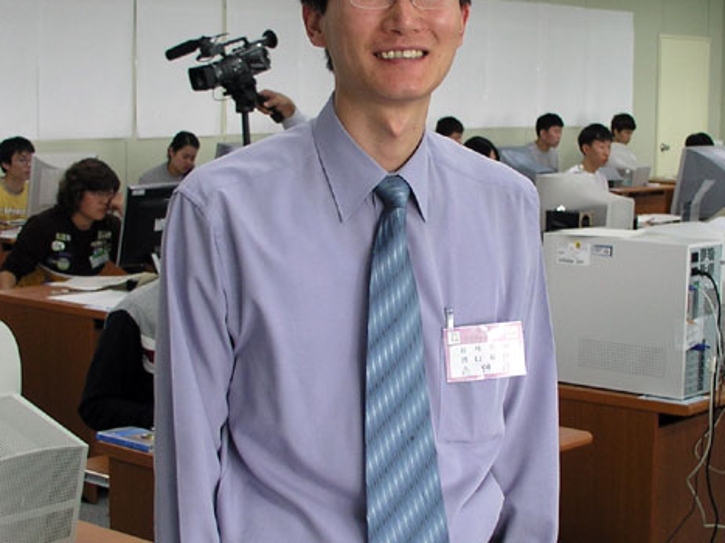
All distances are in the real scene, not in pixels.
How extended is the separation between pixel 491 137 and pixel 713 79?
4419 millimetres

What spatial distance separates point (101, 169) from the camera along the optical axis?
586cm

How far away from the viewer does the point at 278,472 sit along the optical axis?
151 centimetres

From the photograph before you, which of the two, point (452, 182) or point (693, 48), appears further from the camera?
point (693, 48)

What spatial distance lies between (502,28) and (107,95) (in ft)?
14.0

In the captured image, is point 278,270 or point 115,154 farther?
point 115,154

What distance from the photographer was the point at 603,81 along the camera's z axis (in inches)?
543

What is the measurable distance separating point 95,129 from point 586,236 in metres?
6.27

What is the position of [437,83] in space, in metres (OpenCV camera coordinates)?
(0.09, -0.22, 1.57)

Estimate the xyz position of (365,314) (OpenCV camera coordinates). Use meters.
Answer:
(0.00, 0.05, 1.52)

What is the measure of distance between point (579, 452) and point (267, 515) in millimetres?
2586

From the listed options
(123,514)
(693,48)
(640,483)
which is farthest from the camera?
(693,48)

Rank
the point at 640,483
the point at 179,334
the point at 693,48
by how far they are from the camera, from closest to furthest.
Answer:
the point at 179,334 → the point at 640,483 → the point at 693,48

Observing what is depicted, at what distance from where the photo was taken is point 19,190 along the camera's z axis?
28.1ft

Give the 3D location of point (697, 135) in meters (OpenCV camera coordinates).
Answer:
(2.40, -0.97, 9.74)

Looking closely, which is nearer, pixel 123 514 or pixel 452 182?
pixel 452 182

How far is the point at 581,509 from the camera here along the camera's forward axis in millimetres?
3976

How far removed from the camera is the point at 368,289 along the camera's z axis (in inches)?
60.0

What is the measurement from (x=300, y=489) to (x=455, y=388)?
218 millimetres

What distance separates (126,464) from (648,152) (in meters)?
12.1

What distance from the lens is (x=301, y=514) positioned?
150 cm

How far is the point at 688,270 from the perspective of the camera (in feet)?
11.9

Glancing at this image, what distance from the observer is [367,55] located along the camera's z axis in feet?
4.91
